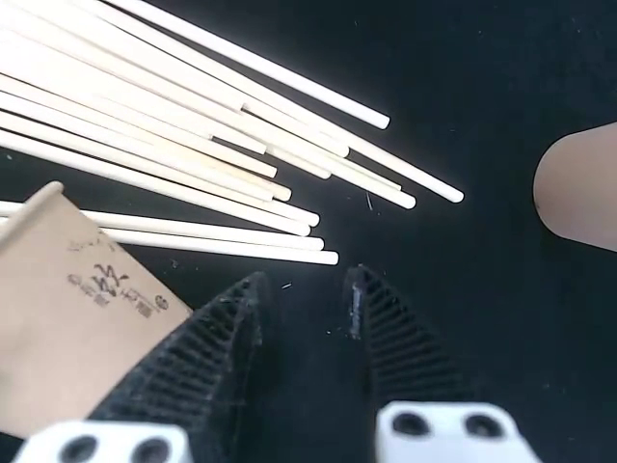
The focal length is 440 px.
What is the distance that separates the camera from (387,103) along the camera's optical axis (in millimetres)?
189

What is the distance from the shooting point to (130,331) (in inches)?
5.28

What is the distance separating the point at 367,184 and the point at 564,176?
84mm

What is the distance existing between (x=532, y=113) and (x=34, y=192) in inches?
8.46

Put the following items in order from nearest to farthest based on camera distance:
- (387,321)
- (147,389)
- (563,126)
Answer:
1. (147,389)
2. (387,321)
3. (563,126)

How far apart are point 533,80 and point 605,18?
0.164ft

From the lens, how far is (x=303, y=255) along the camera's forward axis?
18.6 cm

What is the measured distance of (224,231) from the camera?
179 millimetres

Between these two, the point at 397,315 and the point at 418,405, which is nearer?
the point at 418,405

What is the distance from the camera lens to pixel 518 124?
7.97 inches

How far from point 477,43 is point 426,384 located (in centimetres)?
16.4

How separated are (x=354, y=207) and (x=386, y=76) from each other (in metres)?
0.058

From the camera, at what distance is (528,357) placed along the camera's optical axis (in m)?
0.215

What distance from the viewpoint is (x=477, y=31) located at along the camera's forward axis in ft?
0.637

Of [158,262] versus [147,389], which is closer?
[147,389]

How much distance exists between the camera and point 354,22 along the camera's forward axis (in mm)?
183

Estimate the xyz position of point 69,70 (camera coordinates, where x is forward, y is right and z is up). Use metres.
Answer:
(0.161, -0.085, 0.057)

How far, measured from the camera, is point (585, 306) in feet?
0.719

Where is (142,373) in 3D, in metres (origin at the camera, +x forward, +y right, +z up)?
(0.085, -0.031, -0.028)

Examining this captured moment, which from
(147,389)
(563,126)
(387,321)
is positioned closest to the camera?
(147,389)

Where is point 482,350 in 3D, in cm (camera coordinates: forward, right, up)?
(21.0, 8.5, -5.9)

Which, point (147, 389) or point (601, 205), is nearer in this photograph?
point (147, 389)

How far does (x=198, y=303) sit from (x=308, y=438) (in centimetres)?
8.0
